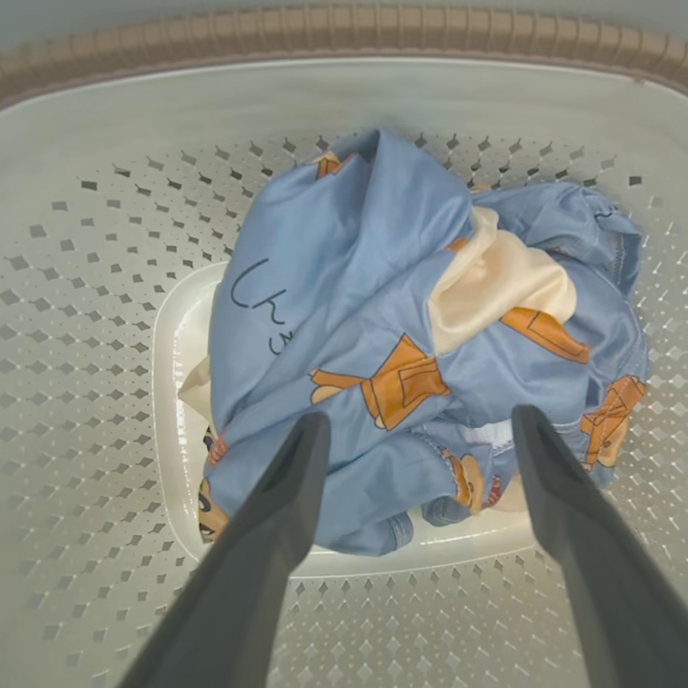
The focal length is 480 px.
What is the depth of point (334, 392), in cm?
14.4
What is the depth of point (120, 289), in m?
0.211
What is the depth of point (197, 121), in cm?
15.2
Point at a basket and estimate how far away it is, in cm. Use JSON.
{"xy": [336, 32], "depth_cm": 13.3}
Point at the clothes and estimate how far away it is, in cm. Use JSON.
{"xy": [373, 288], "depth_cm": 14.5}
